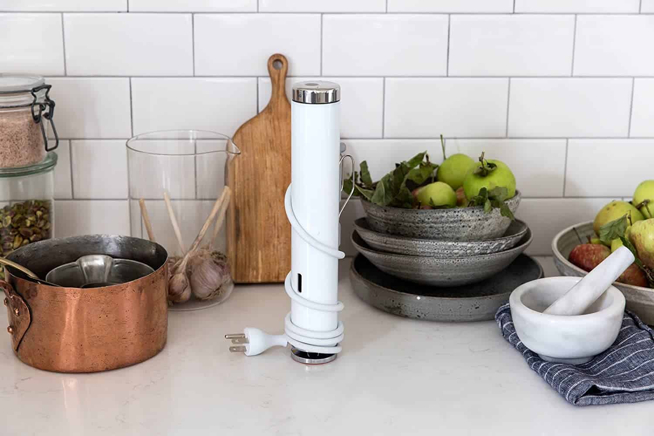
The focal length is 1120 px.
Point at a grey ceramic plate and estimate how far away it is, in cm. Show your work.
Position in the image: (440, 297)
Edges: (356, 293), (542, 275)
Apparent size = √((542 − 356)² + (293 − 275)²) = 187 px
Physical size ≈ 23.2 cm
Distance = focal length × physical size ÷ apparent size = 1120 × 23.2 ÷ 187 = 139.0 cm
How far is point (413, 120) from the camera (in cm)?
154.4
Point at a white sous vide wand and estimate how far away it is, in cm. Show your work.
Position in the image: (311, 230)
Edges: (301, 361), (321, 81)
Apparent size = √((321 − 301)² + (361 − 81)²) = 281 px
Physical size ≈ 31.1 cm
Distance = focal length × physical size ÷ apparent size = 1120 × 31.1 ÷ 281 = 124.0 cm
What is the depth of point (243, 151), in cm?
147.4
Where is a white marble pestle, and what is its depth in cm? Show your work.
Position in the image: (592, 284)
Edges: (550, 314), (631, 252)
Apparent size = √((631 − 550)² + (314 − 252)²) = 102 px
Physical size ≈ 11.4 cm
Distance = focal length × physical size ÷ apparent size = 1120 × 11.4 ÷ 102 = 125.2 cm
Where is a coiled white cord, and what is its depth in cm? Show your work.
Position in the image: (290, 328)
Edges: (284, 345), (291, 184)
Apparent size = √((291 − 284)² + (345 − 184)²) = 161 px
Physical size ≈ 18.3 cm
Distance = focal length × physical size ÷ apparent size = 1120 × 18.3 ÷ 161 = 127.3 cm
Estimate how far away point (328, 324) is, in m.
1.267
